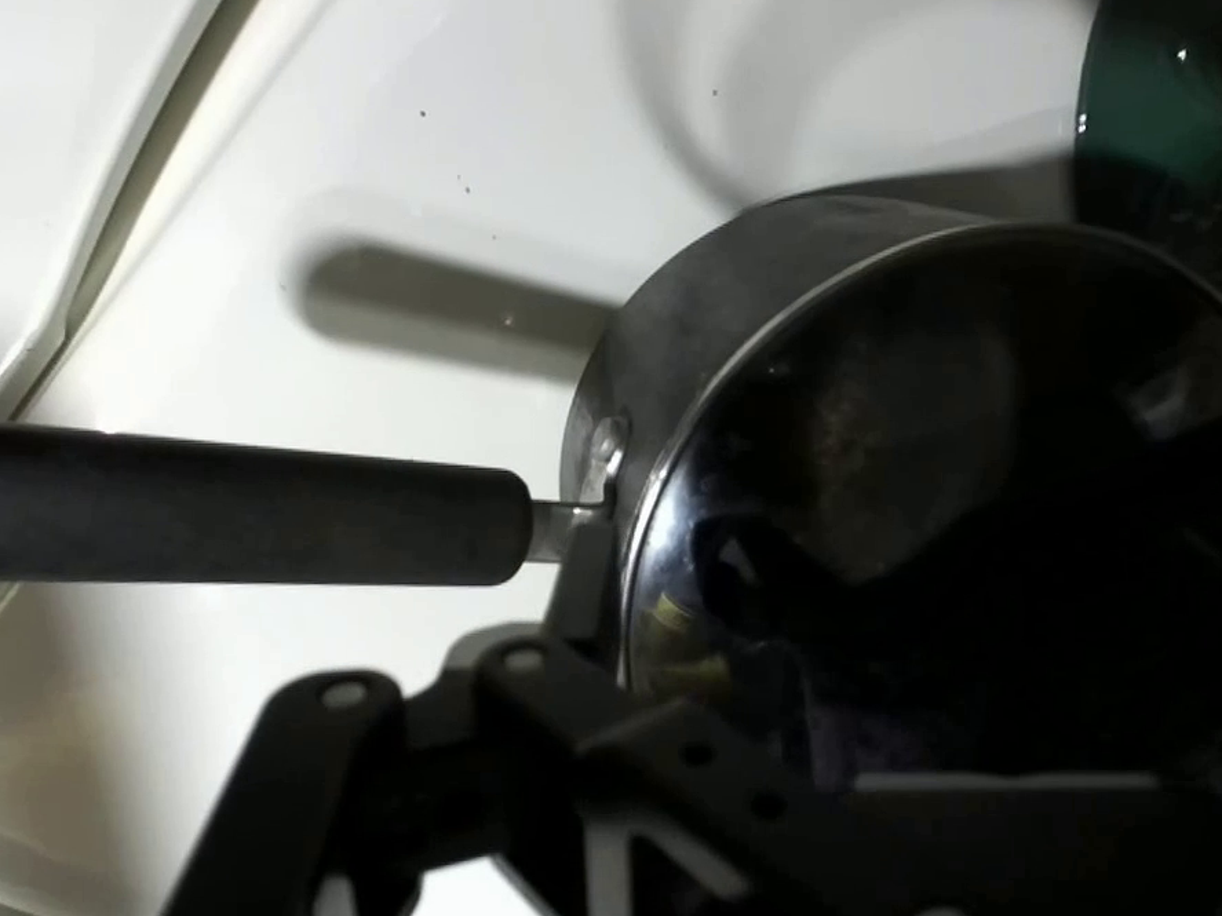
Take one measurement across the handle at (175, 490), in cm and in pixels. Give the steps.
True span ≈ 2.7 cm
Edge pixels: (174, 580), (176, 439)
Span in the image = sqrt((176 - 174)^2 + (580 - 439)^2) = 141 px
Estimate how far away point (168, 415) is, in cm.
30.9
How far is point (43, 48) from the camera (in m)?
0.286
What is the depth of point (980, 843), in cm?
8.8
